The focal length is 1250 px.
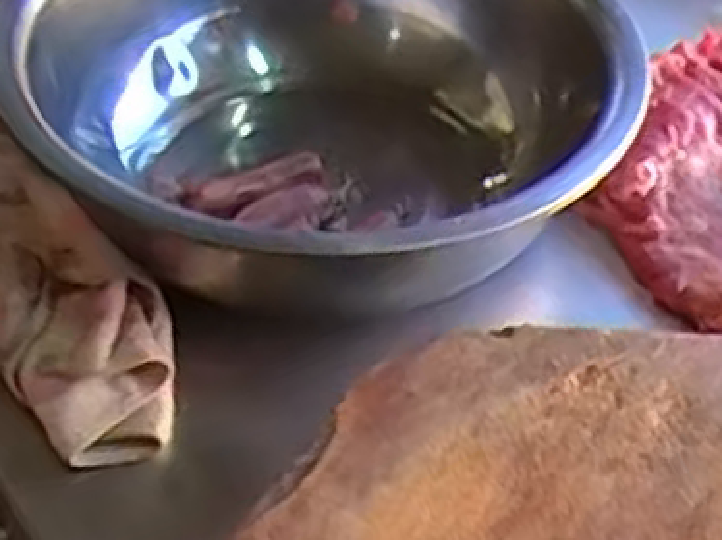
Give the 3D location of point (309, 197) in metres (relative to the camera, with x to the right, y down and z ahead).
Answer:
(-0.032, -0.045, 0.774)

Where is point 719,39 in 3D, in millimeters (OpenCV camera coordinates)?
(254, -163, 872)

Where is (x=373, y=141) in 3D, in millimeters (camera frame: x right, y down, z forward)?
(9, -88, 853)

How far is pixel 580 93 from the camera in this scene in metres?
0.750

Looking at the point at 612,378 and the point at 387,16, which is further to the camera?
the point at 387,16

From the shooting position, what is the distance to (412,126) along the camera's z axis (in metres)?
0.810

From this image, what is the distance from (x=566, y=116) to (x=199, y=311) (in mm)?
250

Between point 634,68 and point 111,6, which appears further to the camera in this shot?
point 111,6

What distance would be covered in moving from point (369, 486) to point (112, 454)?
0.587 ft

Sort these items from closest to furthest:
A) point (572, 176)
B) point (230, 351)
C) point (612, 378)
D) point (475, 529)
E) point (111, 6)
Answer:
1. point (475, 529)
2. point (612, 378)
3. point (572, 176)
4. point (230, 351)
5. point (111, 6)

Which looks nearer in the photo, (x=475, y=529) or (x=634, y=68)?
(x=475, y=529)

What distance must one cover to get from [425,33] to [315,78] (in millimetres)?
92

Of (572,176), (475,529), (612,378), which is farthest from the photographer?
(572,176)

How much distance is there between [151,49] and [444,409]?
0.370 metres

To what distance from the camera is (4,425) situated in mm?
678

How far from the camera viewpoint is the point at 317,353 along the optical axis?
731 millimetres

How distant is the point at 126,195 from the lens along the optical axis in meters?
0.633

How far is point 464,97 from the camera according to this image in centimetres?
78.7

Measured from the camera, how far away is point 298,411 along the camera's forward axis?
2.372 feet

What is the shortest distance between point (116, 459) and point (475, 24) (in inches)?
13.62

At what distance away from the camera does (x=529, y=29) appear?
0.754 m

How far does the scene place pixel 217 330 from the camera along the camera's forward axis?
2.362 ft

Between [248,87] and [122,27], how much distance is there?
0.320ft
